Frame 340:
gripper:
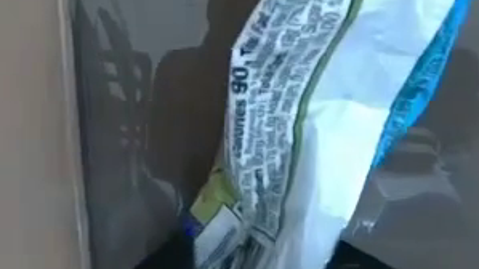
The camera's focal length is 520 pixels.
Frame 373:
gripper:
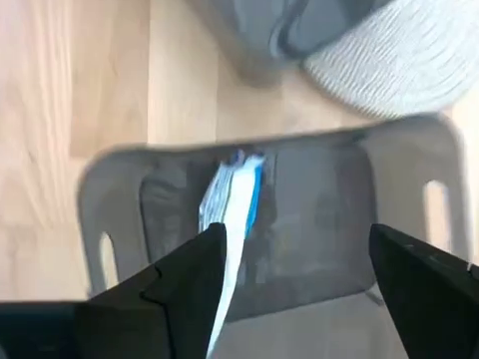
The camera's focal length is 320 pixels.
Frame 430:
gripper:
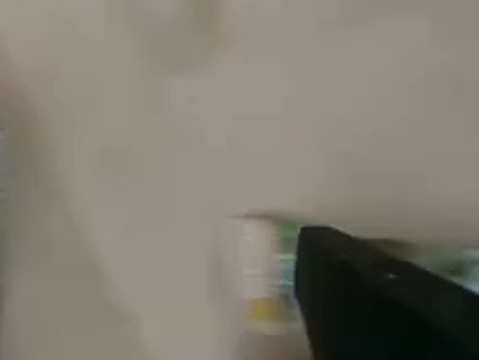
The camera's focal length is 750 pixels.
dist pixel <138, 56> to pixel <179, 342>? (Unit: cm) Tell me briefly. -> Looks like 11.1cm.
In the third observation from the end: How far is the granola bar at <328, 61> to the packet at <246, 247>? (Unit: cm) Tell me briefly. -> My estimate is 3.8cm.
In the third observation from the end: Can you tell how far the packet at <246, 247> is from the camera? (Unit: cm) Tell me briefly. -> Depth: 9.8cm.
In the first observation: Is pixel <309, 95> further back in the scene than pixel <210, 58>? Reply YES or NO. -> NO
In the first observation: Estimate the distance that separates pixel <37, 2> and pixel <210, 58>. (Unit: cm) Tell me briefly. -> I get 4.2cm.
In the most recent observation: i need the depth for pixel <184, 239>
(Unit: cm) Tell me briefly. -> Looks like 28.4cm.
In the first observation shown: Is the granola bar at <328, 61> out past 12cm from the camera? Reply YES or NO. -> NO
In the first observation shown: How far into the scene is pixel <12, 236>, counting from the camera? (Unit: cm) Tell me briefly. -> About 13.7cm.
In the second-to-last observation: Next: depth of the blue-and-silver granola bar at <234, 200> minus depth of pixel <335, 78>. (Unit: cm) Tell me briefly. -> Close to -3.4cm.
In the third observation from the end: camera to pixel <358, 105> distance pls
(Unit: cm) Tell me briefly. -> Close to 8.9cm.
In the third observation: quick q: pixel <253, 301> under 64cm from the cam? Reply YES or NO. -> YES
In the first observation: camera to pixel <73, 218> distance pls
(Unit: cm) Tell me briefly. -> Roughly 13.6cm.
